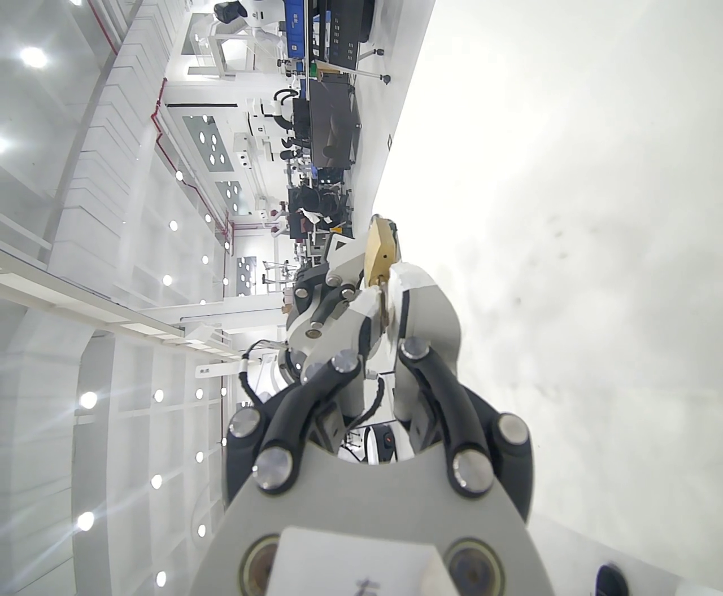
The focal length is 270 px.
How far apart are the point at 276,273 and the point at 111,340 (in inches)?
130.05

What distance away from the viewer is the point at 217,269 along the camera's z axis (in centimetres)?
654.9

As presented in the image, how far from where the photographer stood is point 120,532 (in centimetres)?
343.0

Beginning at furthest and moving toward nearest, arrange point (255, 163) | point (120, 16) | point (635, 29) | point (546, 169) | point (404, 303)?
1. point (255, 163)
2. point (120, 16)
3. point (546, 169)
4. point (635, 29)
5. point (404, 303)

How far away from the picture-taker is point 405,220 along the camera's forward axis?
0.557 m

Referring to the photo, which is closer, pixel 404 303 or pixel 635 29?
pixel 404 303

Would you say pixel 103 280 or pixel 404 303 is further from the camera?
pixel 103 280

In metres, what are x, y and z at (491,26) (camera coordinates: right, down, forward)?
(0.136, -0.267, 0.270)

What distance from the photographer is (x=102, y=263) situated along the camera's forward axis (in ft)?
11.034

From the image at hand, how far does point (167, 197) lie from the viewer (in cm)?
529.9

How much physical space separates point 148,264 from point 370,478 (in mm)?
6209

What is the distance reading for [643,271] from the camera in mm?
157

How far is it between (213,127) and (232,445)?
23.692ft

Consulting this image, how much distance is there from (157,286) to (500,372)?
6.278 meters

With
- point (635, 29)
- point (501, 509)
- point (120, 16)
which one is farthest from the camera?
point (120, 16)

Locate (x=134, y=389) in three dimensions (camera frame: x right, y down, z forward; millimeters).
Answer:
(-3772, 1818, 4245)

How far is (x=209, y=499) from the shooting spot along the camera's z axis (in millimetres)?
5383

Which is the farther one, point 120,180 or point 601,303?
point 120,180

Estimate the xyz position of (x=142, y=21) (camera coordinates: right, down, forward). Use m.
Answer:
(-3.335, -3.914, 3.665)

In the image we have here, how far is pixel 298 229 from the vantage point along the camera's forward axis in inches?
215.53

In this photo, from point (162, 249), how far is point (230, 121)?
299.1 centimetres

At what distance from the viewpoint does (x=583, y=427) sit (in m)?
0.202

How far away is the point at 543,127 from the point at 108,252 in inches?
192.11
